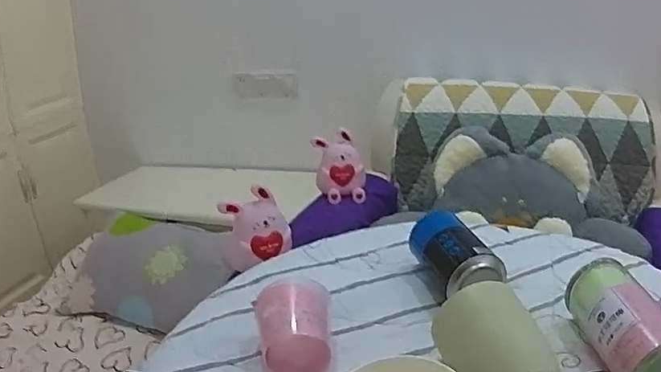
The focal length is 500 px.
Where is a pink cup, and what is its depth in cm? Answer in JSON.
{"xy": [291, 312], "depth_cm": 38.8}
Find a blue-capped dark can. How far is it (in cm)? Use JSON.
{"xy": [455, 257], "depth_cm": 45.8}
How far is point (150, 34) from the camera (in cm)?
158.6
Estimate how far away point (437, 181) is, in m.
1.132
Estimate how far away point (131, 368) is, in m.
1.016
